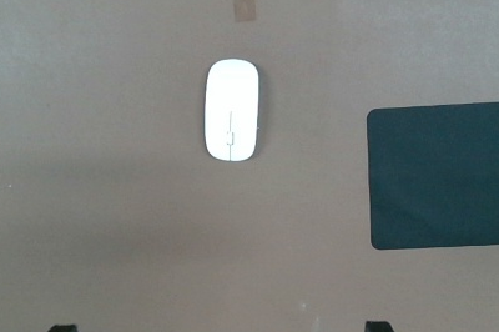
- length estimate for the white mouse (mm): 113
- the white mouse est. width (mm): 58
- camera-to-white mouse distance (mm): 536
